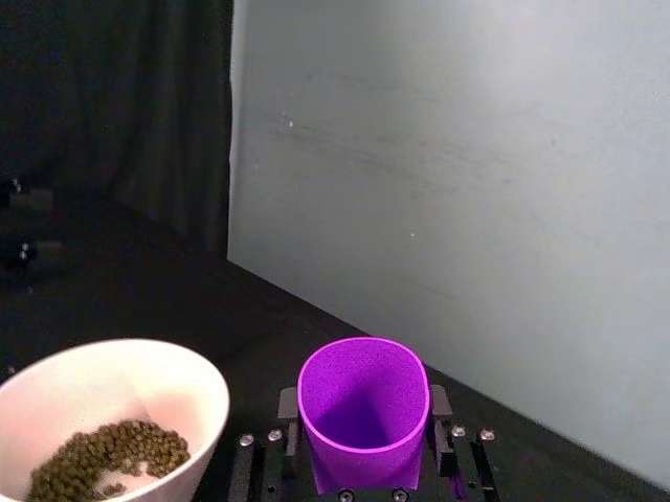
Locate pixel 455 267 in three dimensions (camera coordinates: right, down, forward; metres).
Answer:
(0.212, 0.027, 0.719)

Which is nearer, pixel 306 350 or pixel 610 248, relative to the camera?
pixel 306 350

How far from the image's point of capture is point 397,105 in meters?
0.714

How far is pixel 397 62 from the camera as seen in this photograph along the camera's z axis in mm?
697

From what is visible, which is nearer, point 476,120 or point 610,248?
point 610,248

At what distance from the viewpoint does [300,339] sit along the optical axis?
0.462m

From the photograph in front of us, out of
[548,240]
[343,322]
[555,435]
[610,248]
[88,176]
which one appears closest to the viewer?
[555,435]

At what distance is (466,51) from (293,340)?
50.9 centimetres

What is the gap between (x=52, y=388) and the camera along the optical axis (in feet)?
0.866

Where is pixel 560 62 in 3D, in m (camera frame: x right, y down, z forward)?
(0.314, -0.264, 0.567)

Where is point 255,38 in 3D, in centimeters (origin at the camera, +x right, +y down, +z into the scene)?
(-16.4, -44.8, 85.6)

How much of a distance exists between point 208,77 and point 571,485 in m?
0.885

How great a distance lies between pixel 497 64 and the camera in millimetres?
612

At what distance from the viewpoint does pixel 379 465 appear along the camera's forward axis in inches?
5.45

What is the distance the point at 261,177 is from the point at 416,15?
0.456 metres

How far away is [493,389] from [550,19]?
0.594 meters

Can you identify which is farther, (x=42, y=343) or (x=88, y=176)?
(x=88, y=176)

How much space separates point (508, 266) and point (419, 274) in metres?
0.159

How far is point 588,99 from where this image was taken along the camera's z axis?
0.558 m

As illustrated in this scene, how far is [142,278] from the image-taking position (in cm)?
52.7

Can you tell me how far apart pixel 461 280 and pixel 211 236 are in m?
0.579

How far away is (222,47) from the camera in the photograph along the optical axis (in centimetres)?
84.4

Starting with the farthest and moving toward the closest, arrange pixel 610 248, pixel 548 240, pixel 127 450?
pixel 548 240, pixel 610 248, pixel 127 450
